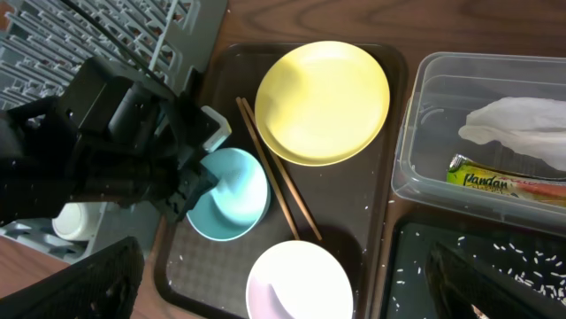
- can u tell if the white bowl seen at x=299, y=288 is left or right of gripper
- Right!
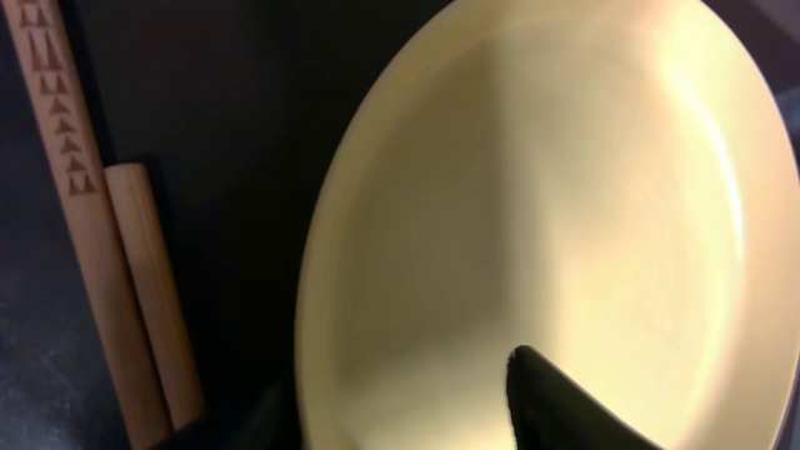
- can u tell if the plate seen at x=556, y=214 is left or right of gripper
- Right!
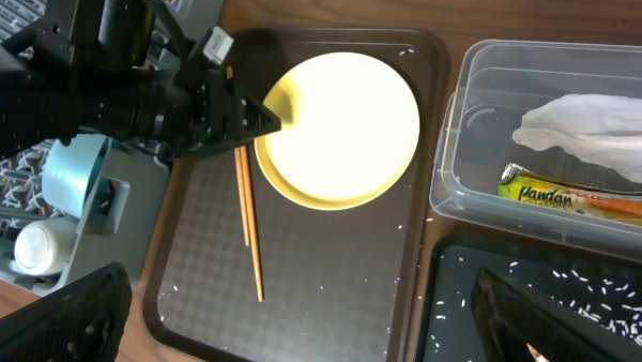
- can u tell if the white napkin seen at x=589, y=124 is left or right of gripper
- Right!
